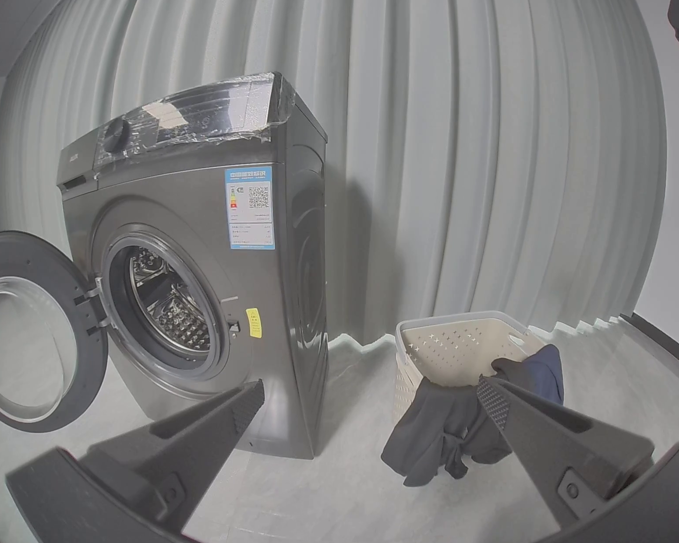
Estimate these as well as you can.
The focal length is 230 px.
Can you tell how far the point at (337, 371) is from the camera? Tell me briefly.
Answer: From the viewpoint of this photo, the point at (337, 371) is 88.4 centimeters away.
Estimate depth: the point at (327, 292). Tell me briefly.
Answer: Seen from the camera, the point at (327, 292) lies at a depth of 91.0 centimeters.
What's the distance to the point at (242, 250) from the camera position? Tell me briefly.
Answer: The z-distance from the camera to the point at (242, 250) is 31.4 centimeters.
